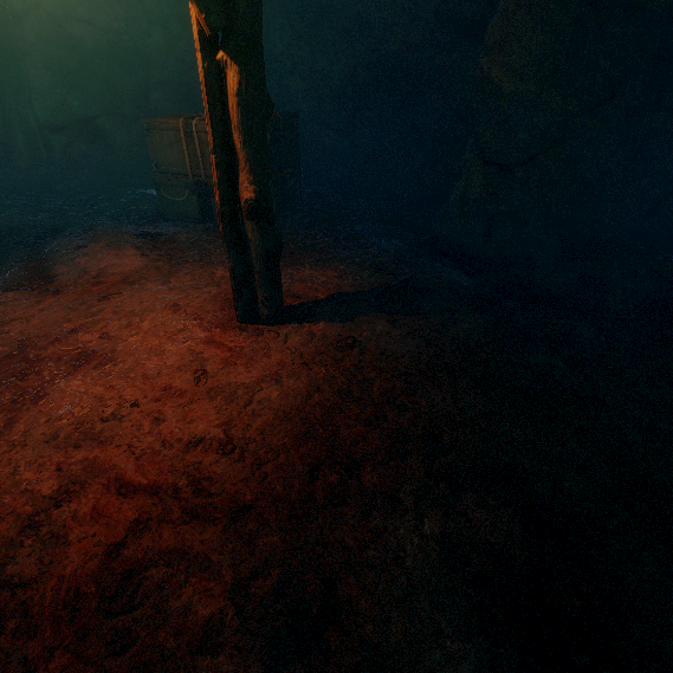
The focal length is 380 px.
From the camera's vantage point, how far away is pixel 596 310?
4592 millimetres

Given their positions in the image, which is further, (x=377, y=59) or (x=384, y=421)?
(x=377, y=59)

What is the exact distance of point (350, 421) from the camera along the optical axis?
120 inches

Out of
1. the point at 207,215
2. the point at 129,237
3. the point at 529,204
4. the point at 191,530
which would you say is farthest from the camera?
the point at 207,215

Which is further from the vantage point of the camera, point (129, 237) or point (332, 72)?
point (332, 72)

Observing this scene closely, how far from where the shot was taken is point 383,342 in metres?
3.98

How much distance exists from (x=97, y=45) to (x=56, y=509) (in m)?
11.1

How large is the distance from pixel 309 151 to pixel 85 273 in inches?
251

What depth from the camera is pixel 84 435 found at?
9.29 ft

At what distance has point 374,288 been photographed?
4.96m

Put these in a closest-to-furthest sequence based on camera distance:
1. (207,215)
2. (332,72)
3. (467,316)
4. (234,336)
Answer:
(234,336), (467,316), (207,215), (332,72)

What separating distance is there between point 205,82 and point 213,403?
2.57 metres

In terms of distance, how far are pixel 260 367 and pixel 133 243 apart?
3.92 metres

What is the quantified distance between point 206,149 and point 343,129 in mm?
4037

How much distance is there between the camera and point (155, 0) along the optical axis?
27.5 feet

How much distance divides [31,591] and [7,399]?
6.01 ft

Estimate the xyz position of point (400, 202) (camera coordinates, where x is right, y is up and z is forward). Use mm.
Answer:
(1363, 2874, 8230)

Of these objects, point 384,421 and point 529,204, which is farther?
point 529,204

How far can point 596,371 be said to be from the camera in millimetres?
3711

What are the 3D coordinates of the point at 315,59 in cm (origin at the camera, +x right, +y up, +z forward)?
(-47, 592, 812)

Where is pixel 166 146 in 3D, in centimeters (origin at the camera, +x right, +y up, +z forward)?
(-294, 328, 642)

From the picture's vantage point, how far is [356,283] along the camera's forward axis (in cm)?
505

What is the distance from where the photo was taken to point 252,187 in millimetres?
3341
